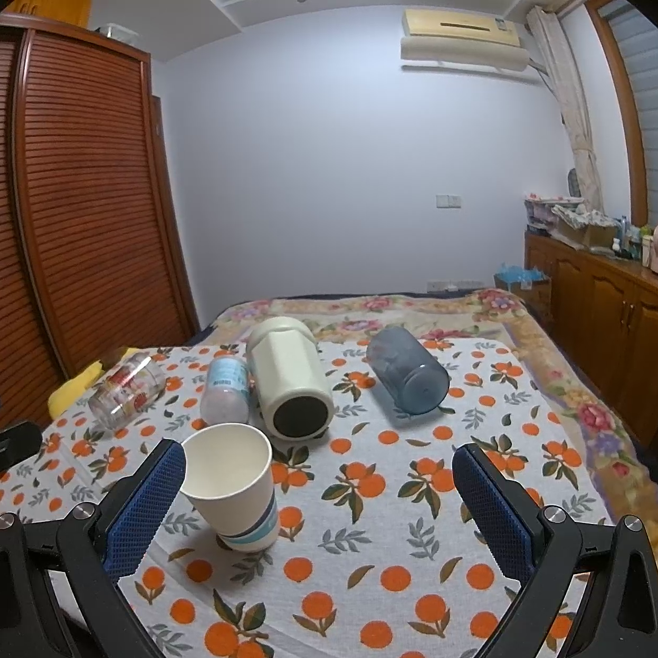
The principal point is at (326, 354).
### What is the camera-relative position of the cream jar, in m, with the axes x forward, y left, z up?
(0.303, 0.028, -0.029)

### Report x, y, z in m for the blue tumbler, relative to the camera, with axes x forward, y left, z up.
(0.320, -0.090, -0.028)

